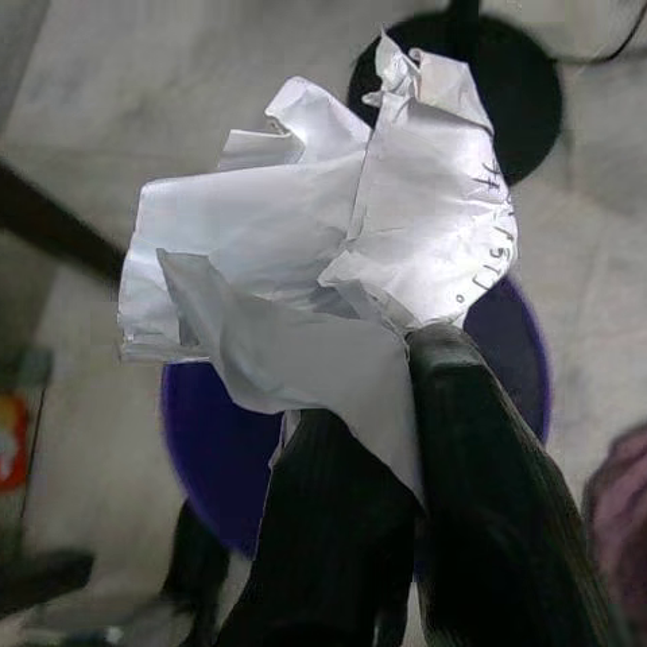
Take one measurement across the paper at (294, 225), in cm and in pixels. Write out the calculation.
Physical size ≈ 7.3 cm
Endpoints: (171, 179), (479, 296)
Size in the image = √((479 − 171)² + (296 − 179)²) = 329 px
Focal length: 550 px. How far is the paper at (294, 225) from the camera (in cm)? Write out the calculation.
Distance from the camera = focal length × physical size / size in the image = 550 × 7.3 / 329 = 12.2 cm
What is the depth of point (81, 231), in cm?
51.8
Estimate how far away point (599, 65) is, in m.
0.730
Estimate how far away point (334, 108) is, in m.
0.136
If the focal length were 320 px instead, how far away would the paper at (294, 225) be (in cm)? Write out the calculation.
Distance from the camera = focal length × physical size / size in the image = 320 × 7.3 / 329 = 7.1 cm
